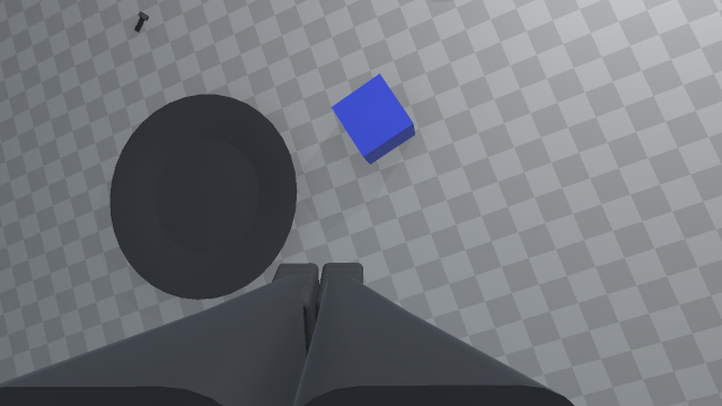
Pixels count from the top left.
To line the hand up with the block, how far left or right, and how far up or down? right 0.022 meters, up 0.007 meters
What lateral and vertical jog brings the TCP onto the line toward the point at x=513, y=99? right 0.159 meters, up 0.022 meters
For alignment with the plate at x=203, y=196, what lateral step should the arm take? left 0.166 meters
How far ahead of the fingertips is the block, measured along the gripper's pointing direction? 0.275 meters
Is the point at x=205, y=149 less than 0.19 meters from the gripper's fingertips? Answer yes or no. no
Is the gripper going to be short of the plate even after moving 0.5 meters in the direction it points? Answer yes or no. no
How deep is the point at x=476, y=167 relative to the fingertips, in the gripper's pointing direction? 0.282 meters
